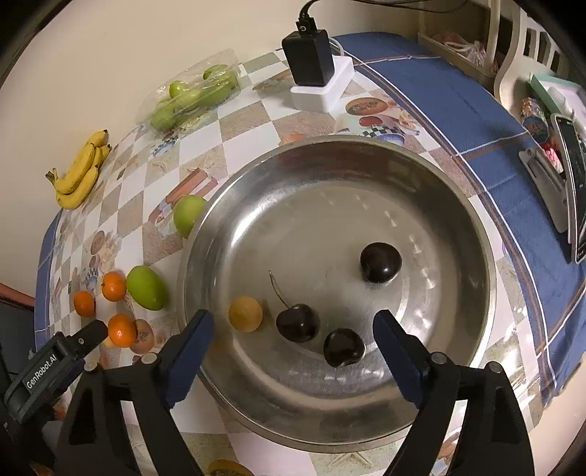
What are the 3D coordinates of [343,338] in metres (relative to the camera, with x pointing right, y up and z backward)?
(0.032, -0.055, -0.133)

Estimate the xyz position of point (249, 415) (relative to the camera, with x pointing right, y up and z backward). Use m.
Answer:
(-0.028, -0.109, -0.119)

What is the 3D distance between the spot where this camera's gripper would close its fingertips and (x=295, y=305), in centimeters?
2.4

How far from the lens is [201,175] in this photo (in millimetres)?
236

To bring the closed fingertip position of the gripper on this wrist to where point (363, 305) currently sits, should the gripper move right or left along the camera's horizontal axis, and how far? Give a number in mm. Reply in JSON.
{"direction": "right", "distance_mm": 51}

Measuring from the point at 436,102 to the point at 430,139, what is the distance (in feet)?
0.276

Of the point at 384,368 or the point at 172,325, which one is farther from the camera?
the point at 172,325

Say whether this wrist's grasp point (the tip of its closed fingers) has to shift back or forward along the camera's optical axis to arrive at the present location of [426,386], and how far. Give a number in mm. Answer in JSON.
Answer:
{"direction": "back", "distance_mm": 73}

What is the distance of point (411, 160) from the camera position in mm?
146

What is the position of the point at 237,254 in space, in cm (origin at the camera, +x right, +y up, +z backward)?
(-4.6, -0.2, -18.8)

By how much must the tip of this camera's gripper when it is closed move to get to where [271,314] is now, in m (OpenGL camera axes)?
(-0.017, -0.012, -0.038)

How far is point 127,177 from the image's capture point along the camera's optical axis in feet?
0.949

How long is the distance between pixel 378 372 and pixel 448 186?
0.475ft

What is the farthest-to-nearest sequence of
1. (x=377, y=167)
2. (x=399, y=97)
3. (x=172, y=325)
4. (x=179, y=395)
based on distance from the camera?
1. (x=399, y=97)
2. (x=172, y=325)
3. (x=377, y=167)
4. (x=179, y=395)

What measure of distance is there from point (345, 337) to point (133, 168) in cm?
39.2

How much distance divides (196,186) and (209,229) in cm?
8.9

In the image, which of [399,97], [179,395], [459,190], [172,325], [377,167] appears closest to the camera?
[179,395]

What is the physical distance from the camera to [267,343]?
16.1cm

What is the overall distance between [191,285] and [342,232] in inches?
4.96

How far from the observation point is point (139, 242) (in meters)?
0.232

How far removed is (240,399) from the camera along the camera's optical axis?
0.420 ft

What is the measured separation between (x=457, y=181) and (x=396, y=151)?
0.073 metres

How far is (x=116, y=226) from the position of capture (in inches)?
10.16

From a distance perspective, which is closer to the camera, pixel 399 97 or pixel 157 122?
pixel 399 97

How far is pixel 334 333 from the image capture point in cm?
13.9

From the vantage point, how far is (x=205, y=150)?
24.9 cm

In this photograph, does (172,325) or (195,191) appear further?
(195,191)
